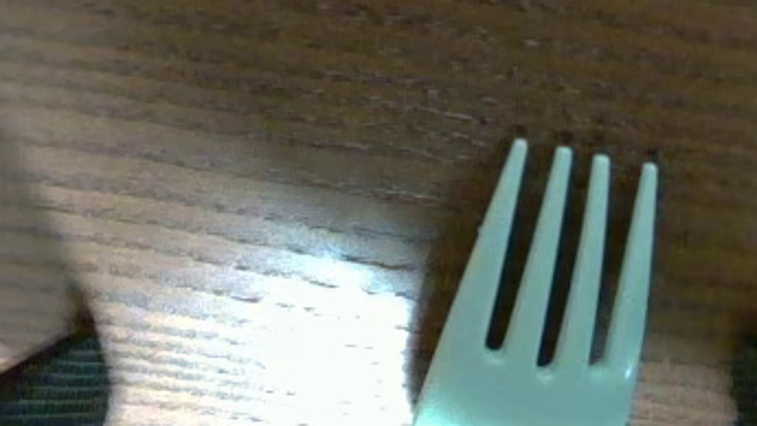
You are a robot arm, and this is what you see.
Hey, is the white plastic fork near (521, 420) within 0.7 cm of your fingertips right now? Nope.
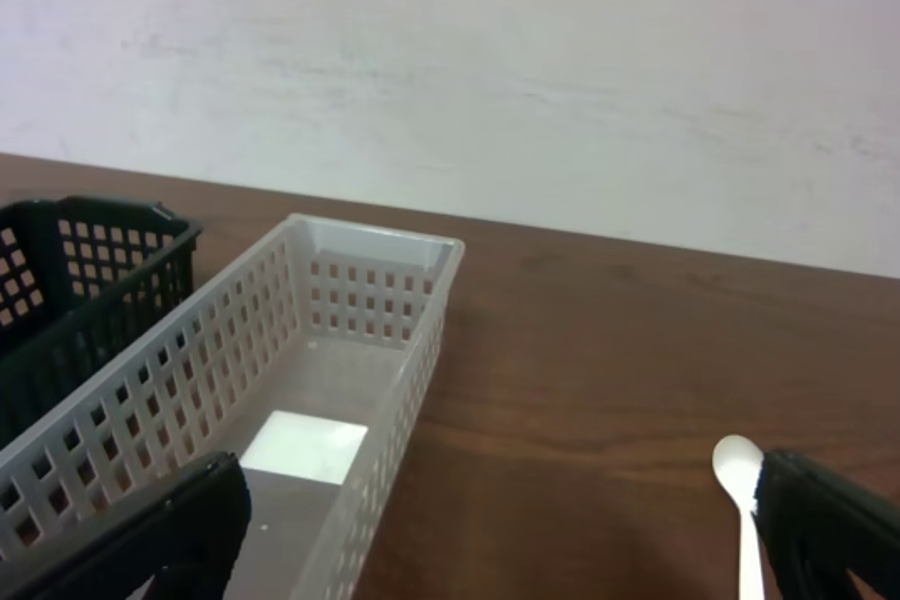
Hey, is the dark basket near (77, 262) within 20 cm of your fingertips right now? Nope.
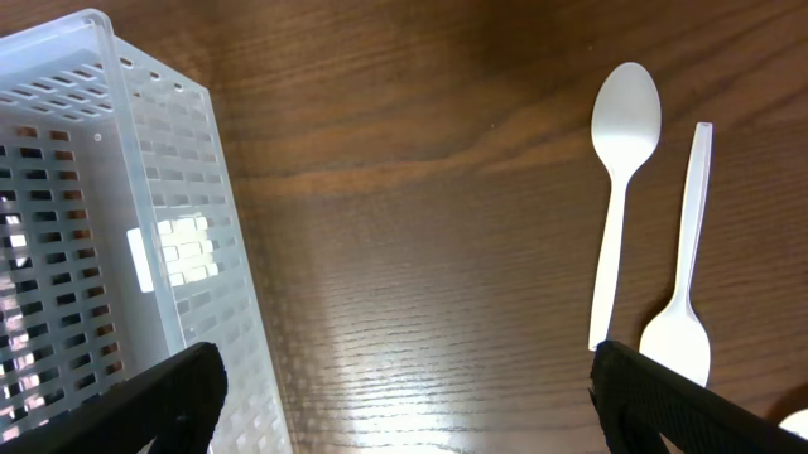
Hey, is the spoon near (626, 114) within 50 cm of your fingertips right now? Yep.
